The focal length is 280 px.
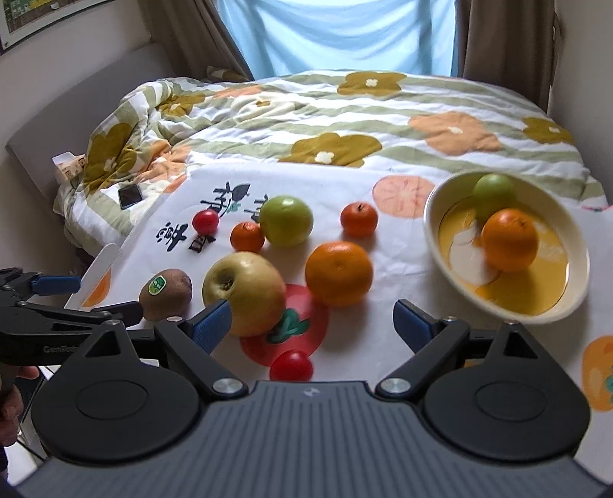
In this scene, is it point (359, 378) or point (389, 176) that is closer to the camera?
point (359, 378)

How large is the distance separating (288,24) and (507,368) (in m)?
1.712

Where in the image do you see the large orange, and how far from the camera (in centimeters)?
(339, 274), 22.3 centimeters

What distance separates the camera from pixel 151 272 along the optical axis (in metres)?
0.308

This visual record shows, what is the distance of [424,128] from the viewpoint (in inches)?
29.89

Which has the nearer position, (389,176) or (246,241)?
(246,241)

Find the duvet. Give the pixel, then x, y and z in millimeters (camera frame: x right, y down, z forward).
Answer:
(345,110), at (123, -425, 908)

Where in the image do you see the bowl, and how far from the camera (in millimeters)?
(432, 226), 255 millimeters

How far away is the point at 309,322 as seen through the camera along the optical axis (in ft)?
0.797

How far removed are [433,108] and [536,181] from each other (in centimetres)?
44.5

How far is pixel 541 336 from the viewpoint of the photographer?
0.183 metres

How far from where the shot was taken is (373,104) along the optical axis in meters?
0.914

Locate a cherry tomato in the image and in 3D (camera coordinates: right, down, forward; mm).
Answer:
[291, 366], at (-13, 97, 195)

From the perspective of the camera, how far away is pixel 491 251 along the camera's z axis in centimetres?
21.8

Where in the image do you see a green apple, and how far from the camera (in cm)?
(494, 195), 24.6 cm

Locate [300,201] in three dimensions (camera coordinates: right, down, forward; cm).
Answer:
(-0.9, -3.4, 28.7)

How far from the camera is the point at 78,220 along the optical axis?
0.738m

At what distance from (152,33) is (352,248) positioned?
188.5cm

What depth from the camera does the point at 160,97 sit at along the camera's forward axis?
3.311 feet

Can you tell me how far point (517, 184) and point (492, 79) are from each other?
3.991 ft

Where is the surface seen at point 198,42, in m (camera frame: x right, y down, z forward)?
(-0.678, -1.172, 1.352)

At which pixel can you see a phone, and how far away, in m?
(130, 196), 0.789 m

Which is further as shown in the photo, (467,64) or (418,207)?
(467,64)
